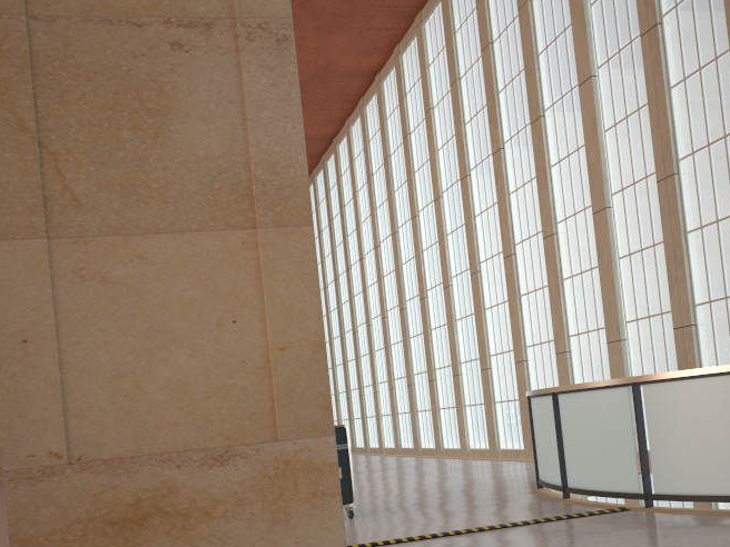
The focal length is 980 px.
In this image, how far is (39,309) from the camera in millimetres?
9092

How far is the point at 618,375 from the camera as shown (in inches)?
1006

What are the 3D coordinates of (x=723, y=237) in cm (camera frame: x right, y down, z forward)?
(773, -79, 2108)

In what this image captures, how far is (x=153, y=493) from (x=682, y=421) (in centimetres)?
663

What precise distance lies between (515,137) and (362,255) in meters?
20.8

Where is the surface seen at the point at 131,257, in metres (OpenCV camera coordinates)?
(-2.17, -0.14, 9.39)

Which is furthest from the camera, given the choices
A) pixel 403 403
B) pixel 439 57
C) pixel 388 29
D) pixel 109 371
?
pixel 403 403

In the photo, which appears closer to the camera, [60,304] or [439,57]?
[60,304]

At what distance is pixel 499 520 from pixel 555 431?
240 cm

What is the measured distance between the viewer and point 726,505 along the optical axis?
69.7 feet

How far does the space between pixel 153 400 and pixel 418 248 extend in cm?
3316

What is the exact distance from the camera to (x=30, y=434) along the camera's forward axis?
29.1 ft

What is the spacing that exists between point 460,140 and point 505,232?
526 cm

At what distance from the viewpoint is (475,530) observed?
12.2 meters

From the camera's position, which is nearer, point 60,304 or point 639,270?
point 60,304

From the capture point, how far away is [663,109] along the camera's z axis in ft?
75.5

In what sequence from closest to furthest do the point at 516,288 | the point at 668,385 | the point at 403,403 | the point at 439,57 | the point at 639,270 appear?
the point at 668,385 < the point at 639,270 < the point at 516,288 < the point at 439,57 < the point at 403,403

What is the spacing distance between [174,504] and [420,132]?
3356 cm

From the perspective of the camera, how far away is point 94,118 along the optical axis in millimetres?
9533

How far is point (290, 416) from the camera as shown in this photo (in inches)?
372

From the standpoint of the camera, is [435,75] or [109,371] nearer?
[109,371]

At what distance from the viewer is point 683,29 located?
22374 mm

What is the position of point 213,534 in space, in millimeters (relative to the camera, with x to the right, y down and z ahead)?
(-1426, 2437, 9088)
